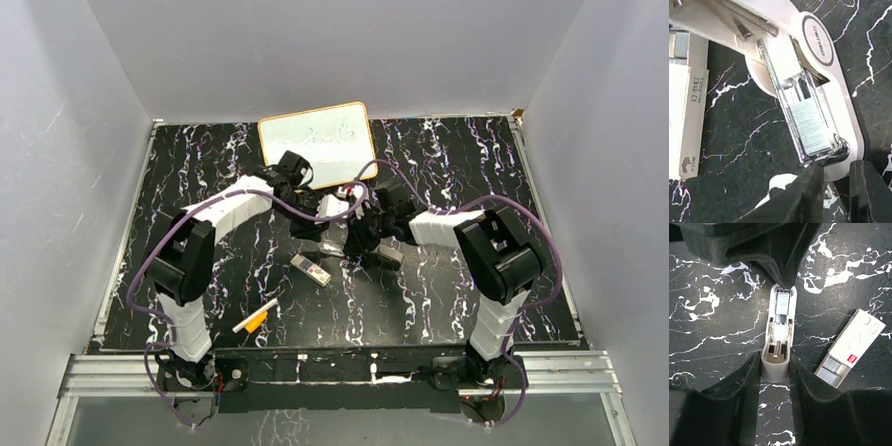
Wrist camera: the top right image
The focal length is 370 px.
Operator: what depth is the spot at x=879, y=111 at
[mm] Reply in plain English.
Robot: Seen from the camera, the spot at x=879, y=111 lies at a depth of 145 mm.
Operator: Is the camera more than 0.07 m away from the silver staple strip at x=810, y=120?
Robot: Yes.
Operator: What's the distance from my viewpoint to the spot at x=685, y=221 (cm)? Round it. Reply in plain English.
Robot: From the lens, the spot at x=685, y=221 is about 21 cm away.
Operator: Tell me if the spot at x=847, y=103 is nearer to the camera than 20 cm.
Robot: Yes.
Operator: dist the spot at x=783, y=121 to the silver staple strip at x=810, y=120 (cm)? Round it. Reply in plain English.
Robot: In the real scene, the spot at x=783, y=121 and the silver staple strip at x=810, y=120 are separated by 3 cm, point to point.
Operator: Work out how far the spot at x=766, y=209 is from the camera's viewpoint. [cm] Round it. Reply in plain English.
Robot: The spot at x=766, y=209 is at a depth of 9 cm.
